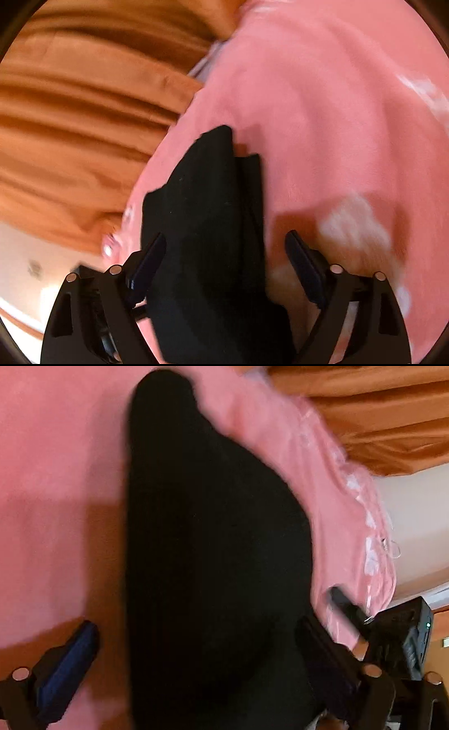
What's the camera's distance to pixel (363, 487)?
A: 1.342 meters
B: 3.343 meters
C: 0.851 meters
D: 2.118 meters
Answer: C: 0.851 meters
Depth reading at pixel (114, 369)?
A: 0.070 meters
B: 0.143 meters
Answer: B: 0.143 meters
Guess how far pixel (122, 514) is from the lens.
A: 0.253 meters
B: 0.514 meters
C: 0.125 meters
D: 0.062 meters
Answer: C: 0.125 meters
So how far is pixel (46, 468) from pixel (114, 369)?
A: 0.112 meters
B: 0.075 meters
C: 0.168 meters
Answer: A: 0.112 meters
Depth estimate for pixel (227, 397), please.
A: 0.560 meters
B: 0.064 meters
C: 0.271 meters
D: 0.131 meters
Answer: C: 0.271 meters
Please estimate how far pixel (227, 397) lies from pixel (122, 514).
A: 0.092 meters
B: 0.232 meters
C: 0.146 meters
D: 0.370 meters
Answer: B: 0.232 meters
Estimate the distance from the camera to pixel (39, 407).
A: 0.093 meters
B: 0.136 meters
C: 0.064 meters
Answer: A: 0.093 meters
Estimate how far from the lens pixel (41, 569) is.
A: 0.085 meters
B: 0.141 meters
Answer: A: 0.085 meters
